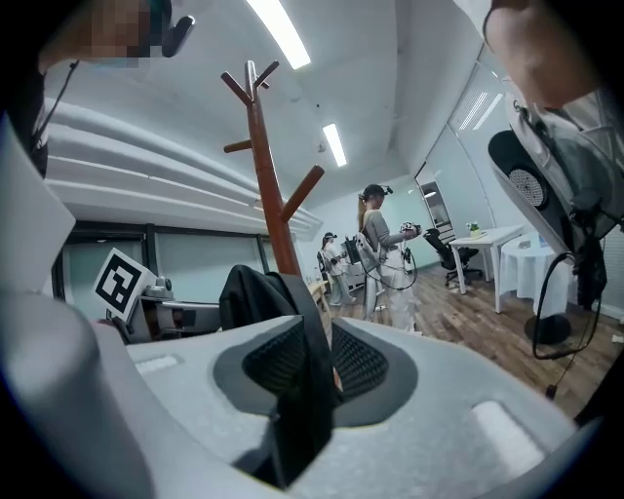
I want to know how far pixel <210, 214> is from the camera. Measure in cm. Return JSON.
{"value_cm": 156.7}

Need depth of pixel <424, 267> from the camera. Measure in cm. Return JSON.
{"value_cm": 346.2}

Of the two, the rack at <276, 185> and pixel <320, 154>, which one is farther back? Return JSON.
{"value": "pixel <320, 154>"}

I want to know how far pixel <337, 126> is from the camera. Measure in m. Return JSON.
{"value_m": 2.577}

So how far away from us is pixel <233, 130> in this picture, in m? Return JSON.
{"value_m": 1.893}

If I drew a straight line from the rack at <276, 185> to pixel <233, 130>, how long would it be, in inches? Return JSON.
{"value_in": 109.8}

